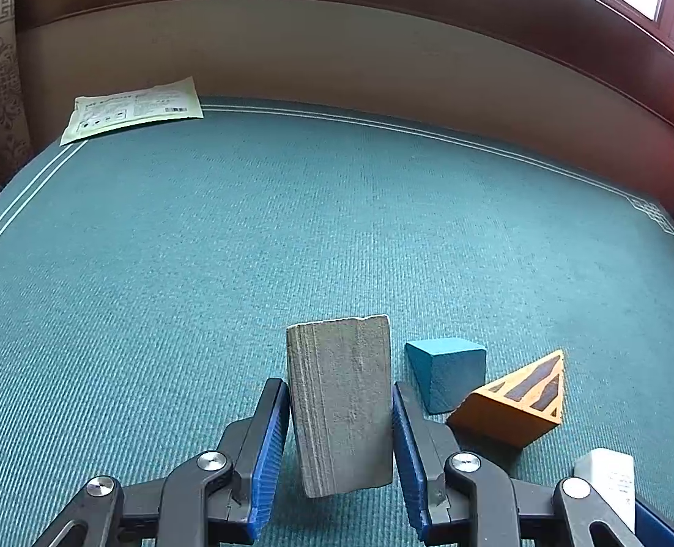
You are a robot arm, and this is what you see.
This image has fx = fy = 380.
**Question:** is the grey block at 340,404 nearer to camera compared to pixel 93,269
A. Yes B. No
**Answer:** A.

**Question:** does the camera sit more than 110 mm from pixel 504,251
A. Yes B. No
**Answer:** A.

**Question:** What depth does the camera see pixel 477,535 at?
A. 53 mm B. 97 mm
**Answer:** A.

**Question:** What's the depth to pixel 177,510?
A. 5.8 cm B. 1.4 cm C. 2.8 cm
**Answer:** A.

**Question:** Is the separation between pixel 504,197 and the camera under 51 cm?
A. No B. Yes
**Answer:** B.

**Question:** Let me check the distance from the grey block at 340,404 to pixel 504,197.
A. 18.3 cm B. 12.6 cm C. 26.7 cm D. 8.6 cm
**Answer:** C.

